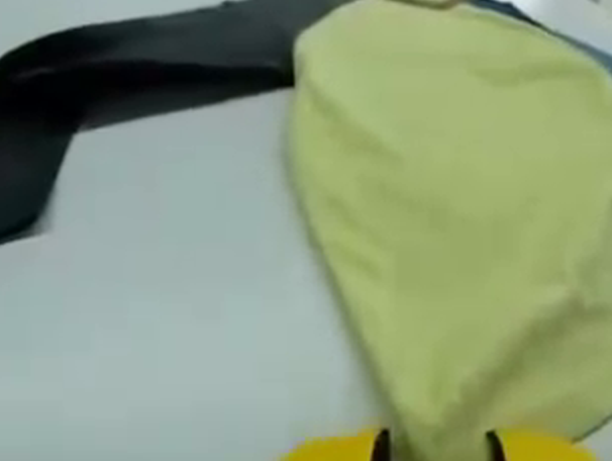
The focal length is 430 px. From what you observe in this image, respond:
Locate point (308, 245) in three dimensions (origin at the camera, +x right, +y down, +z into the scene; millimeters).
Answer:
(1, 6, 171)

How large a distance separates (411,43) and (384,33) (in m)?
0.022

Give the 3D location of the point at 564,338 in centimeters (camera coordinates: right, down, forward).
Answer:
(9.8, 4.2, 14.0)

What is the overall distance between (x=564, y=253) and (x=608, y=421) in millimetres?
76

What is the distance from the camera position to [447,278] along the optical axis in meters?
0.156

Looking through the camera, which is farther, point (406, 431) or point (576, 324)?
point (576, 324)

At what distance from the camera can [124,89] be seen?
23.0cm

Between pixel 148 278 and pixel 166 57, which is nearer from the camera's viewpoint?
pixel 148 278

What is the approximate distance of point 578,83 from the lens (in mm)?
274

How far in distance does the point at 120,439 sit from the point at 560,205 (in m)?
0.215

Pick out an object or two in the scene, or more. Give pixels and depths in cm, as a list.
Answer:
- pale yellow cloth garment [499,199]: 18.8 cm

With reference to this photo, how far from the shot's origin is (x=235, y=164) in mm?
201

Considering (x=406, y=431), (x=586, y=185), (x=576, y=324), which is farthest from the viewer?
(x=586, y=185)

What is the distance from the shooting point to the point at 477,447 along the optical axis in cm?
11.2

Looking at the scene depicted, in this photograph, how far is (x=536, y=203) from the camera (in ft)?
0.613

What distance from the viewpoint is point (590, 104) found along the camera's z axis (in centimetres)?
25.9

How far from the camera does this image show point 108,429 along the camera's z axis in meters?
0.119

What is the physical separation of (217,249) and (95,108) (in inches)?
5.15
